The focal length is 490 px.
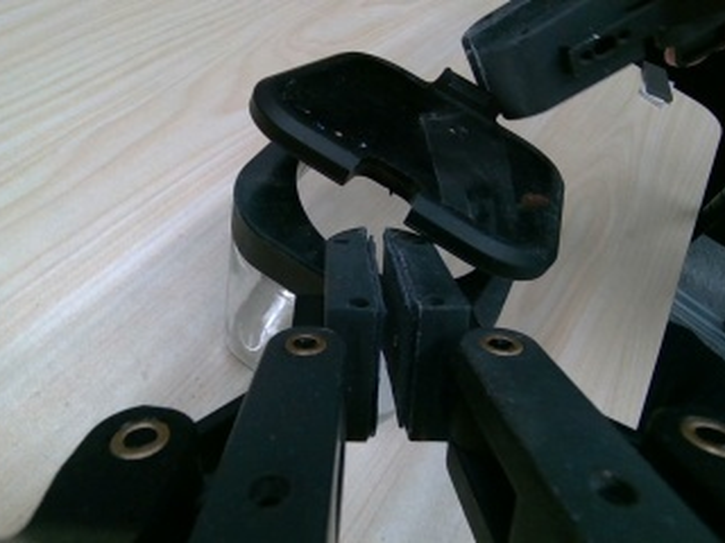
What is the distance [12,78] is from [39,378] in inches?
6.05

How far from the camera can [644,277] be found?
0.27 metres

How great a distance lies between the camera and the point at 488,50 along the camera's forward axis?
0.14 meters

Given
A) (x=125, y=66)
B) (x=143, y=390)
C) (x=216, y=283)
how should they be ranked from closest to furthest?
(x=143, y=390)
(x=216, y=283)
(x=125, y=66)

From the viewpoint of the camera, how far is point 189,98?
0.24 meters

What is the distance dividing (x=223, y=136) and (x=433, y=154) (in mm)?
141

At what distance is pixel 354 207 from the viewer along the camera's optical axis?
0.23 m

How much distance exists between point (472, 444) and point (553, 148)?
27.5 cm

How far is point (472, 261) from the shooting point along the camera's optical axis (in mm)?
123

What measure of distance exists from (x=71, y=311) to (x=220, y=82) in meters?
0.15

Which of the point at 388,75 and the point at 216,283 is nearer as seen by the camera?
the point at 388,75

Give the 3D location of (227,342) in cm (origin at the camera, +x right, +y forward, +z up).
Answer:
(-5.0, 17.9, -2.6)

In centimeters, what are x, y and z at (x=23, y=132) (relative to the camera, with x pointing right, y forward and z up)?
(-14.8, 20.6, 6.1)

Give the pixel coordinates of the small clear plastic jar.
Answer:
(259,306)

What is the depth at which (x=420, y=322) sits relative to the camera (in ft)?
0.26

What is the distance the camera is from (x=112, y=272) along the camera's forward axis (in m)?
0.18

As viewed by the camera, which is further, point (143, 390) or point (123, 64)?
point (123, 64)

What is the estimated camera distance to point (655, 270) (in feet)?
0.89
